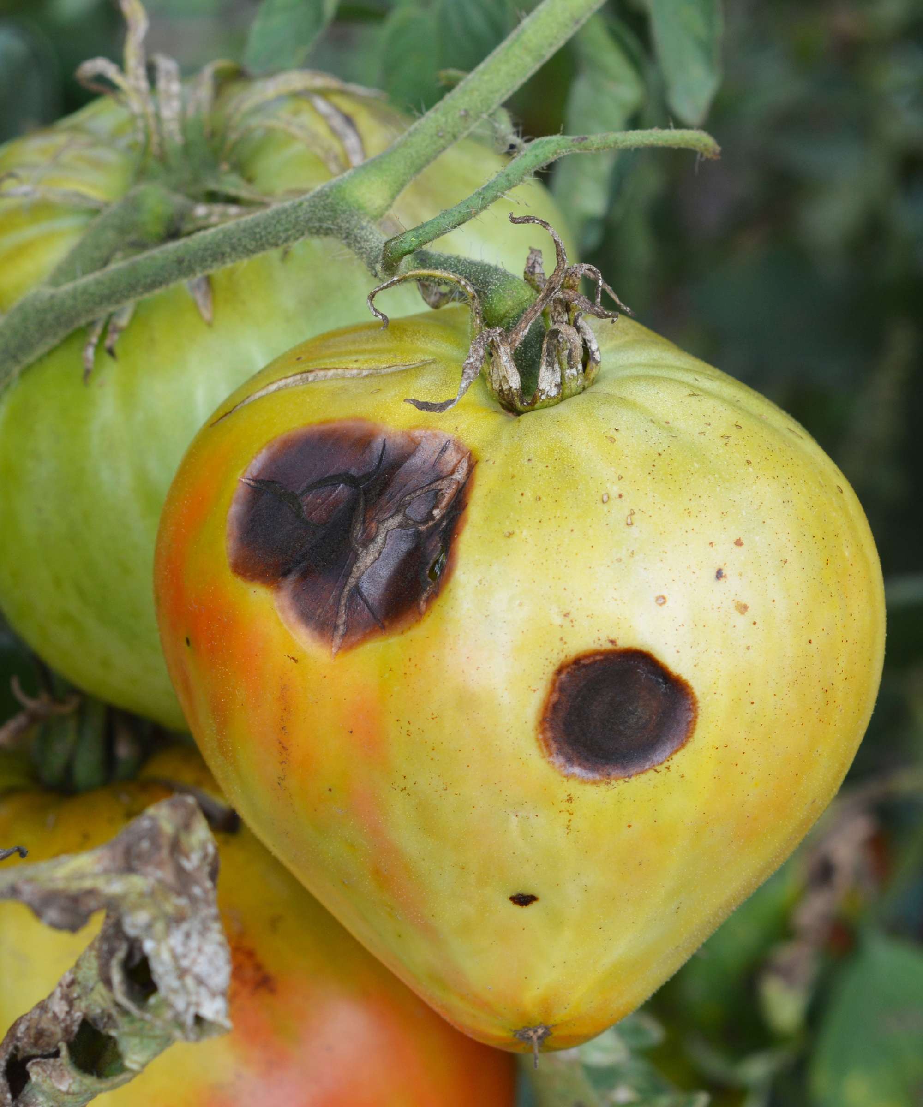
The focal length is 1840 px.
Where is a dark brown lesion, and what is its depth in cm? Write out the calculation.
Location: (351, 526)
Opposite edges: (238, 574), (473, 466)
Size in pixels = sqrt((473 - 238)**2 + (574 - 466)**2) = 259 px
Actual size ~ 3.1 cm
Distance from the camera = focal length * actual size / size in pixels = 1840 * 3.1 / 259 = 22.0 cm
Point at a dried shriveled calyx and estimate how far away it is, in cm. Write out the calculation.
Location: (511, 336)
Opposite edges: (382, 324), (631, 312)
Size in pixels = sqrt((631 - 382)**2 + (324 - 312)**2) = 249 px
Actual size ~ 3.1 cm
Distance from the camera = focal length * actual size / size in pixels = 1840 * 3.1 / 249 = 22.9 cm
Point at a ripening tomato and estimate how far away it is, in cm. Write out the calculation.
Location: (521, 657)
Opposite edges: (183, 463), (809, 823)
Size in pixels = sqrt((809 - 183)**2 + (823 - 463)**2) = 722 px
Actual size ~ 8.6 cm
Distance from the camera = focal length * actual size / size in pixels = 1840 * 8.6 / 722 = 21.9 cm
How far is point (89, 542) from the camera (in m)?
0.278
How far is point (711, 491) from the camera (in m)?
0.217
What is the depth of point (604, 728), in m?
0.213
